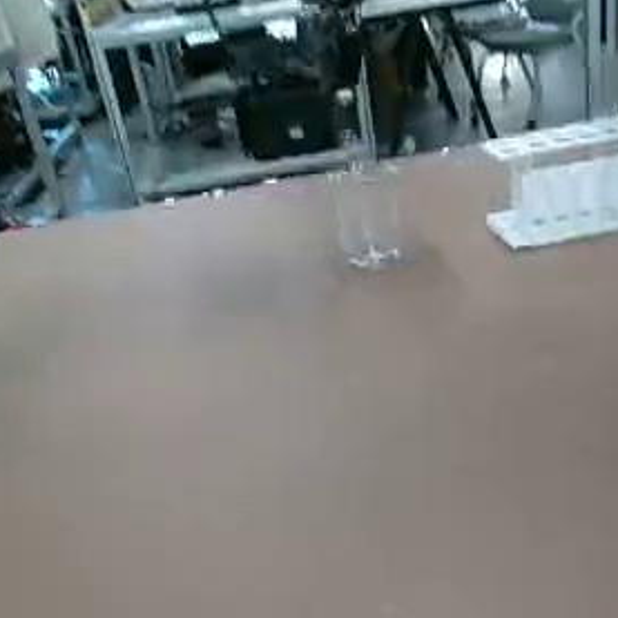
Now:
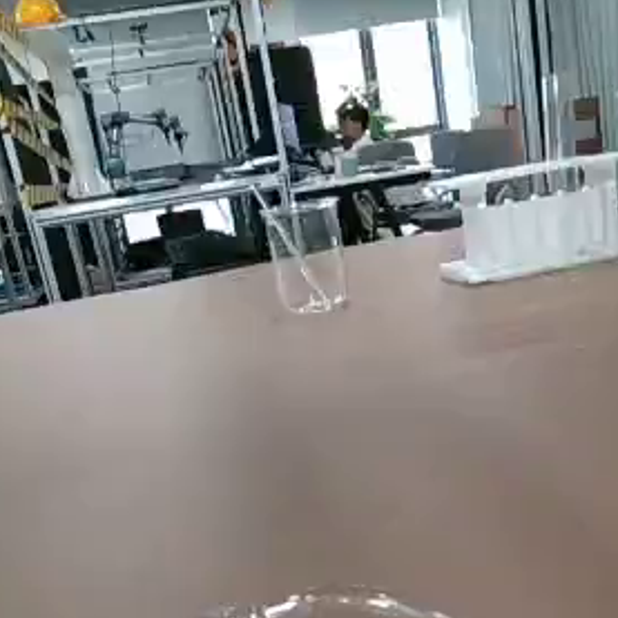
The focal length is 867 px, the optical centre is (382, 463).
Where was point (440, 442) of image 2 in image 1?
[459, 468]
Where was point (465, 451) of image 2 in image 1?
[475, 481]
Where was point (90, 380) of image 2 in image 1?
[186, 338]
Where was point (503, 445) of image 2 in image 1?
[503, 476]
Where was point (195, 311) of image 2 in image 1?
[268, 243]
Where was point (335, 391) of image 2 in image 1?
[386, 389]
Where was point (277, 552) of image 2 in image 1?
[339, 568]
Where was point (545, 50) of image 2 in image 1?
out of view
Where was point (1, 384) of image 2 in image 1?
[112, 331]
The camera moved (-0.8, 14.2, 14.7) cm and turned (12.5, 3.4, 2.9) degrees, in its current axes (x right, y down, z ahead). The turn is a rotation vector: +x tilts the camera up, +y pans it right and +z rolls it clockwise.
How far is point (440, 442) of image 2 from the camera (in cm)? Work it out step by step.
Match in image 1: (459, 468)
Lens distortion: small
With the camera's turn undone = (459, 468) rotated by (-12.5, -3.4, -2.9) degrees = (413, 657)
Shift in y = 657 − 442 = 215 px
Pixels from centre = 657 − 463 = 194 px
Depth = (focal length × move down − pixels from centre × move ahead) ÷ shift = (867 × 14.2 − 194 × 14.7) ÷ 215 = (12311.4 − 2851.8) ÷ 215 = 9459.6 ÷ 215 = 44.0 cm
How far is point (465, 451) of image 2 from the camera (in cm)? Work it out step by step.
Match in image 1: (475, 481)
Lens distortion: small
With the camera's turn undone = (475, 481) rotated by (-12.5, -3.4, -2.9) degrees = (431, 670)
Shift in y = 670 − 451 = 219 px
Pixels from centre = 670 − 463 = 207 px
Depth = (focal length × move down − pixels from centre × move ahead) ÷ shift = (867 × 14.2 − 207 × 14.7) ÷ 219 = (12311.4 − 3042.9) ÷ 219 = 9268.5 ÷ 219 = 42.3 cm
